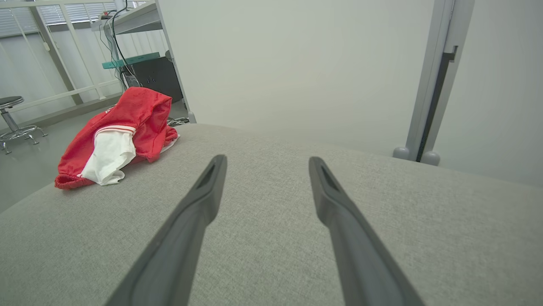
Measure the straight-line distance from the garment located at <118, 135> to the point at <440, 236>. Measure in inches. Digits only. Answer: 18.9
Measure the straight-line distance from the point at <277, 168> to the point at <385, 44>. Measure in inches. Digits only. Answer: 16.4
Measure the straight-line distance from the point at <324, 282> to the point at <229, 26>. Measure in inches. Digits only. Answer: 31.3
Measure the straight-line distance from the point at <368, 239> to the point at <97, 63>. Measure in inches. Digits only. Answer: 132.9
Camera distance of the garment located at <118, 135>? Measure in inches. Digits only. Answer: 14.4
quick q: the point at <229, 26> under 40 in from the cam? Answer yes or no. Answer: Yes
Which is nearer to us in this shot, the point at <324, 282> or the point at <385, 44>? Answer: point at <324, 282>
